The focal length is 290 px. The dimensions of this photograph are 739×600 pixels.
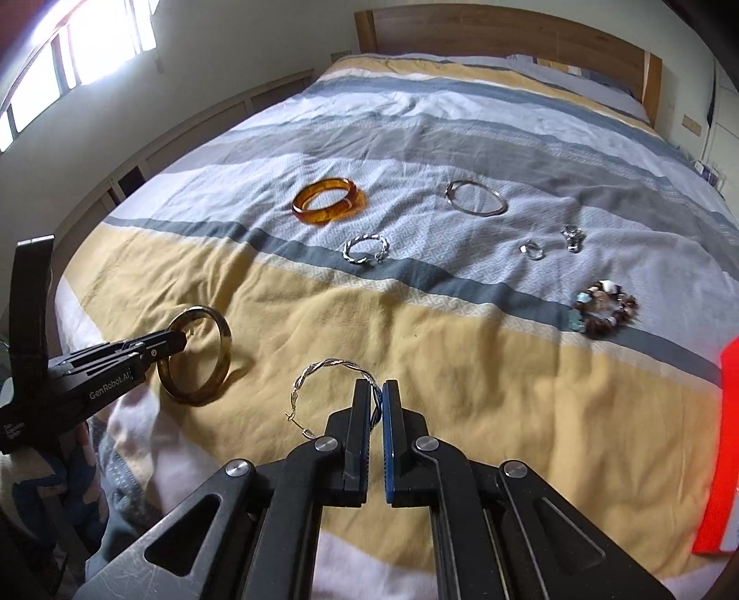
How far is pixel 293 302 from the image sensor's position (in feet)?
0.723

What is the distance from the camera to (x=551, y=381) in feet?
0.513

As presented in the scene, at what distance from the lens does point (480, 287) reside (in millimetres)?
205

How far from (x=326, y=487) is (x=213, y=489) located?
0.099ft

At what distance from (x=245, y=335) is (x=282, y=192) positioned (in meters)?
0.212

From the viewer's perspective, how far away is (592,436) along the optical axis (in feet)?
0.408

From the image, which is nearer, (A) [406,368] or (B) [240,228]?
(A) [406,368]

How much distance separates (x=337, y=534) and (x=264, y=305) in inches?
6.96

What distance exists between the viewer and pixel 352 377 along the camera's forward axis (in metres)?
0.172

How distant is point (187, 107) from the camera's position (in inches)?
36.26

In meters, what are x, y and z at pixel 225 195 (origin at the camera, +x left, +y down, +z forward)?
(0.224, -0.178, 0.356)

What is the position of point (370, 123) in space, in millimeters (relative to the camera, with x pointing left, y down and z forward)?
(10, -385, 479)

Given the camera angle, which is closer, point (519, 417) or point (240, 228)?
point (519, 417)

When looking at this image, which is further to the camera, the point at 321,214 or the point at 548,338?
the point at 321,214

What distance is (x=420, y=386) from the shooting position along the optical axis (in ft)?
0.542

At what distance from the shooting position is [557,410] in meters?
0.144

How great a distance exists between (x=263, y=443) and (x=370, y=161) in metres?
0.358
